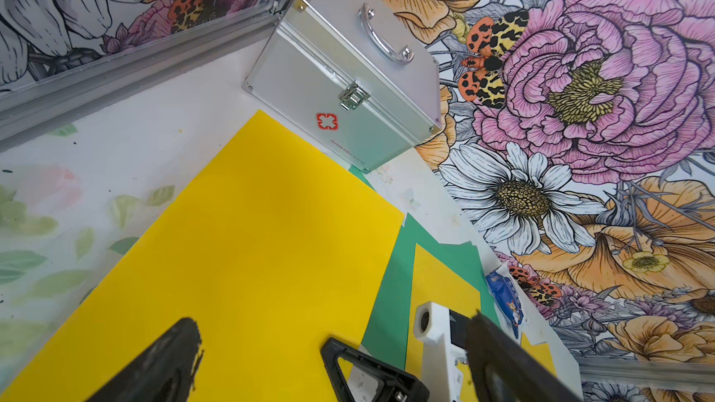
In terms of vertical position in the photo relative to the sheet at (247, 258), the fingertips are further down.
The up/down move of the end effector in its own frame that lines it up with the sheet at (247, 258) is 8 cm down.
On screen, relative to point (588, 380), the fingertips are higher.
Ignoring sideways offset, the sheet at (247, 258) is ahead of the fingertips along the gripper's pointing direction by 12 cm.
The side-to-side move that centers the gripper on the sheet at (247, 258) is 8 cm to the left.
